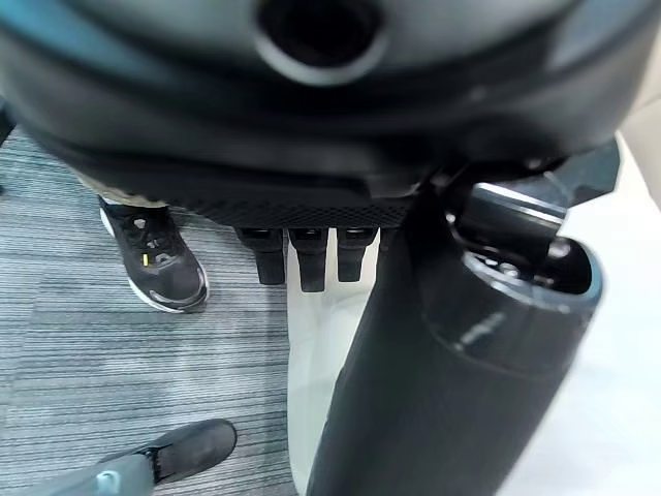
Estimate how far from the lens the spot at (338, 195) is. 2.7 in
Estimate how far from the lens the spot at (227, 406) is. 20.4 in
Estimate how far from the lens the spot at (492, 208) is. 2.3 in
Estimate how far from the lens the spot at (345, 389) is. 3.5 in
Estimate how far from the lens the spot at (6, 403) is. 17.2 in
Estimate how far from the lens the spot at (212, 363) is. 20.8 in
